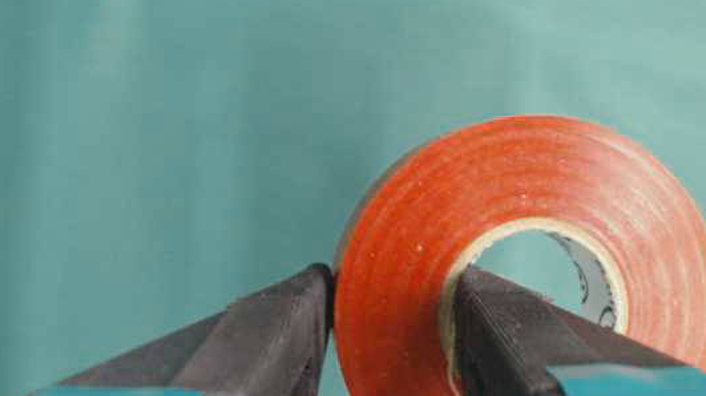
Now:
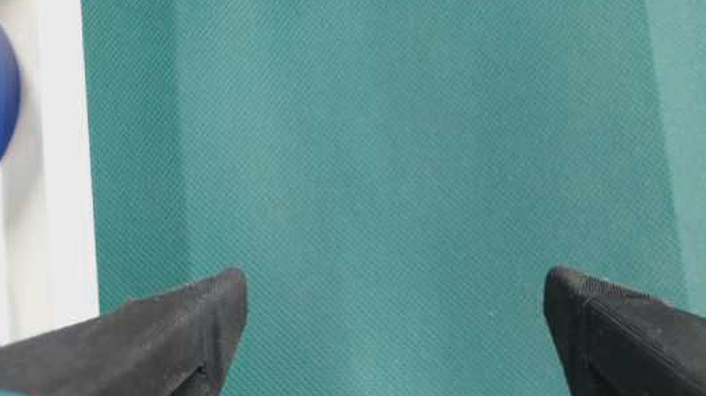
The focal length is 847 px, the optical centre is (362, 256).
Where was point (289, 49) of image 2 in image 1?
[158, 130]
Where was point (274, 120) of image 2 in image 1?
[128, 199]
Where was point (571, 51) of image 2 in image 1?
hidden
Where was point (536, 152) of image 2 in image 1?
hidden
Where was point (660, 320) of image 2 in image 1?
on the gripper
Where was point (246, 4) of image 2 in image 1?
[124, 70]
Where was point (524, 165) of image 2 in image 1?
hidden
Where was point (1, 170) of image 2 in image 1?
out of view
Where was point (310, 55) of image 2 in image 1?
[179, 141]
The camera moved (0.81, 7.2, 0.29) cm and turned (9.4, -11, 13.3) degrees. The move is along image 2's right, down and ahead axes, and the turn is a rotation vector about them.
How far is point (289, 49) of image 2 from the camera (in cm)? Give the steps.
Match in image 1: (158, 130)
Lens distortion: small
With the camera's turn undone = (158, 130) rotated by (-9.4, 11, -13.3) degrees = (317, 301)
Parallax in y = 301 − 49 = 252 px
Pixels from centre = 301 − 256 = 45 px
Depth = (focal length × move down − pixels from centre × move ahead) / parallax = (847 × 7.2 − 45 × 0.29) / 252 = (6098.4 − 13.05) / 252 = 6085.35 / 252 = 24.1 cm
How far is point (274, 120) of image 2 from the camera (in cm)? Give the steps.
Match in image 1: (128, 199)
Lens distortion: small
With the camera's turn undone = (128, 199) rotated by (-9.4, 11, -13.3) degrees = (303, 373)
Parallax in y = 373 − 120 = 253 px
Pixels from centre = 373 − 256 = 117 px
Depth = (focal length × move down − pixels from centre × move ahead) / parallax = (847 × 7.2 − 117 × 0.29) / 253 = (6098.4 − 33.93) / 253 = 6064.47 / 253 = 24.0 cm
